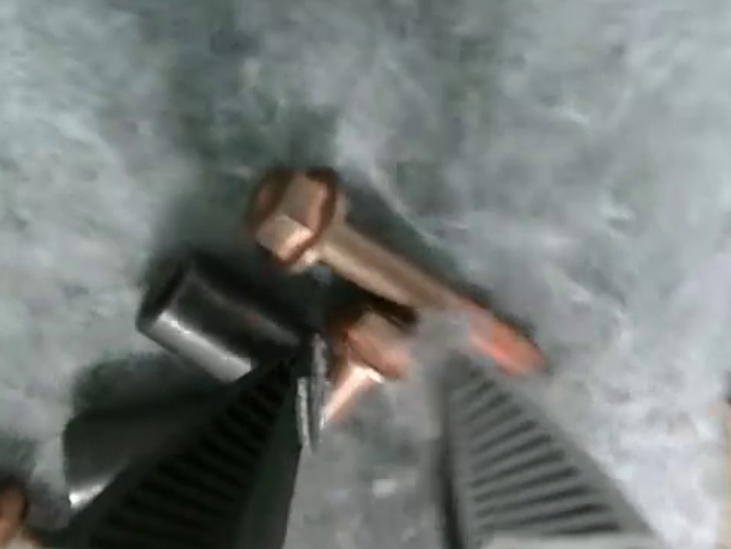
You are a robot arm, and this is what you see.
Input: 20cm — is the bolts at <385, 268> closer than that to the camera?
Output: yes
Input: How far into the scene is point <189, 349>, counting from the camera, in cm? Roughly is fine.
Output: 12
Input: Quick check: how far is point <189, 349> from the bolts at <385, 268>, in cm? Roughly is fine.
Output: 4
Input: whats closer to the camera point <518, 110> or point <727, 234>
Output: point <518, 110>
Input: Depth to point <696, 14>, please. Measure in cm. Roughly is fine.
Output: 14
Input: i need the depth for point <556, 306>
Measure in cm. Roughly is fine.
Output: 15
Input: What's the camera depth reading for point <459, 2>, in cm? Roughly is fine.
Output: 12
Input: Please tell me the depth of point <508, 491> as seen from the camera. Measure in cm. Roughly is fine.
Output: 8
